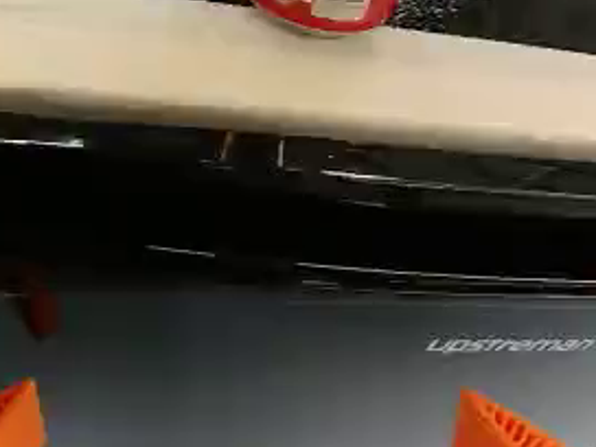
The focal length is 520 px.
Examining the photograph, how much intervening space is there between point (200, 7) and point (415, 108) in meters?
0.076

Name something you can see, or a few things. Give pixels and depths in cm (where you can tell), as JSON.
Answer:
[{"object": "pale wooden strip", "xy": [58, 44], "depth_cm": 14.8}, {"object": "glossy black door lip", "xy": [253, 207]}]

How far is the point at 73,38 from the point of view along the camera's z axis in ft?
0.496

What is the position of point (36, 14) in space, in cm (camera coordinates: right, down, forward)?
(-7.6, -6.0, 15.4)

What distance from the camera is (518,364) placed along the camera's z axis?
0.227m

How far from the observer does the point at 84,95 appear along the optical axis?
13.9 cm

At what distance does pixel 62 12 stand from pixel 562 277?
17.6 cm

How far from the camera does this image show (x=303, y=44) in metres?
0.176

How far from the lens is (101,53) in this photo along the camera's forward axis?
150 millimetres

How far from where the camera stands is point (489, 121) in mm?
175

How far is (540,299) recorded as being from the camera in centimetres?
18.1

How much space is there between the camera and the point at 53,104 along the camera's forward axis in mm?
136

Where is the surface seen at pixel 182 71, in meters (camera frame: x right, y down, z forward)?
(-0.033, -0.042, 0.154)
